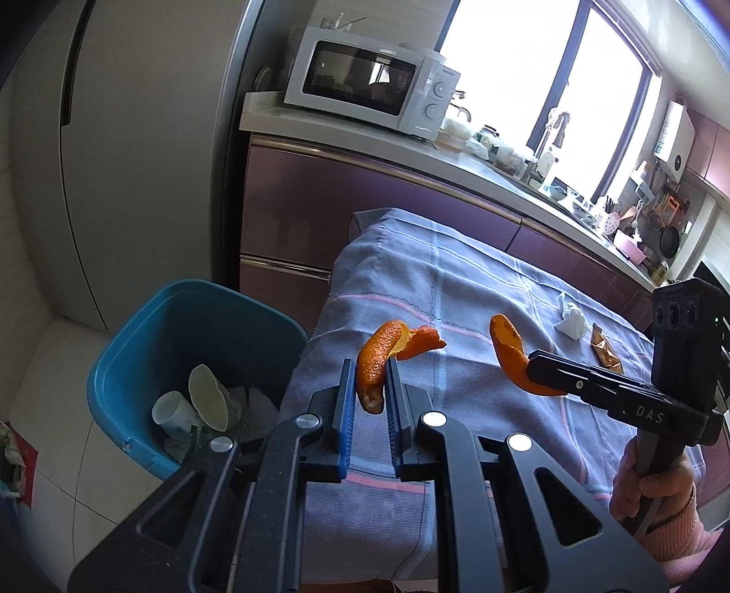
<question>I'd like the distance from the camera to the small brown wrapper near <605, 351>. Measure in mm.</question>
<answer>320</answer>
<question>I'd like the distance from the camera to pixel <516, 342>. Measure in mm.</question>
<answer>173</answer>
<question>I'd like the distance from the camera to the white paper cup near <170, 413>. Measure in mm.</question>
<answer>252</answer>
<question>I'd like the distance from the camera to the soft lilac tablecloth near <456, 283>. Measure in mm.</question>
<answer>313</answer>
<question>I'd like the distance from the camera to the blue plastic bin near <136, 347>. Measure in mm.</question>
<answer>215</answer>
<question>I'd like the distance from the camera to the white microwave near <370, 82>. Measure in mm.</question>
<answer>595</answer>
